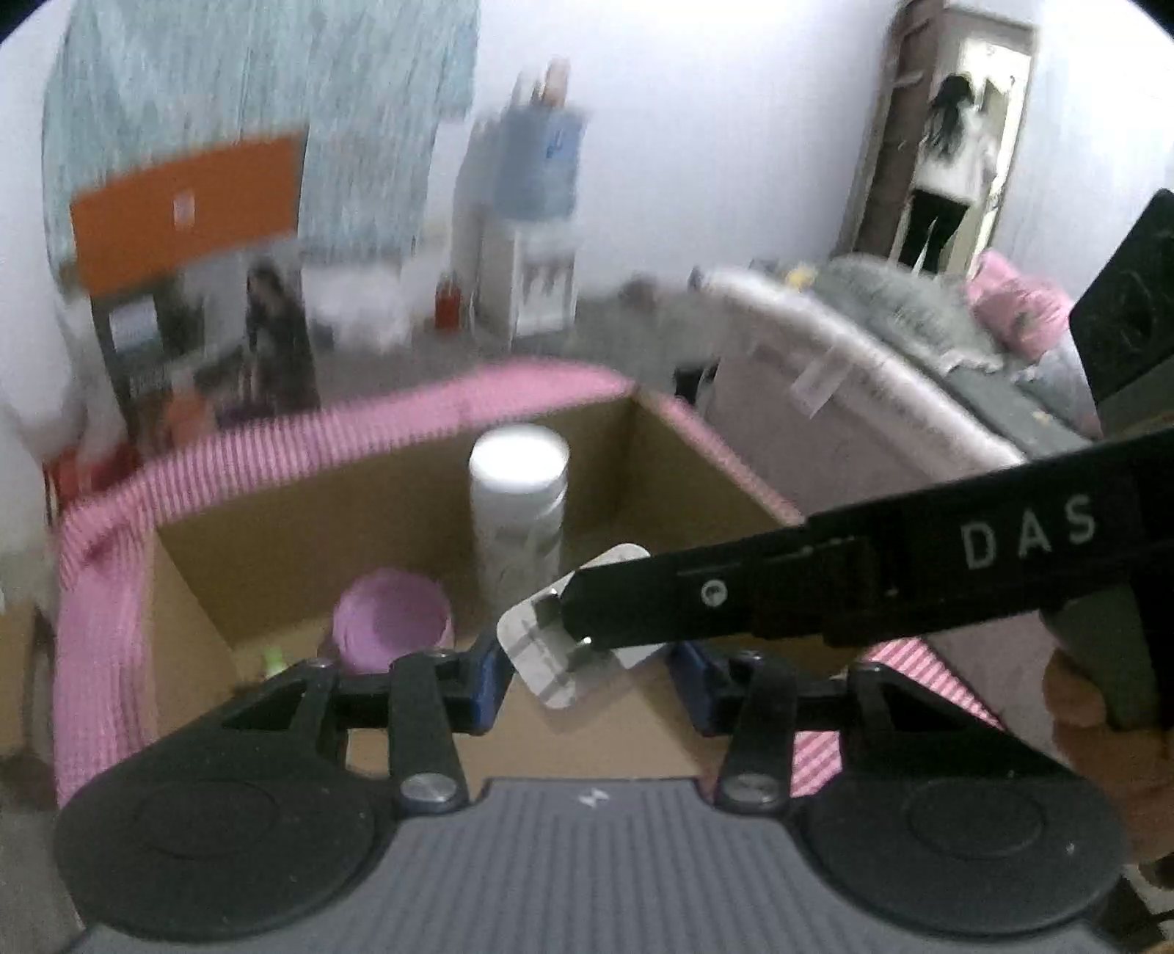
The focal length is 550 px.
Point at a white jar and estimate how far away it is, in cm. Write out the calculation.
Position in the image: (515, 465)
Edge pixels: (473, 519), (562, 519)
Apparent size = 562 - 473 = 89 px
Actual size: about 4.9 cm
Depth = focal length * actual size / apparent size = 550 * 4.9 / 89 = 30.3 cm
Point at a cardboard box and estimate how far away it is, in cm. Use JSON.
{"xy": [254, 574], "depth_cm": 27.3}
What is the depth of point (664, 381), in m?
1.57
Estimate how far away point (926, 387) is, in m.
0.54
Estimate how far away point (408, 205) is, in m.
1.46
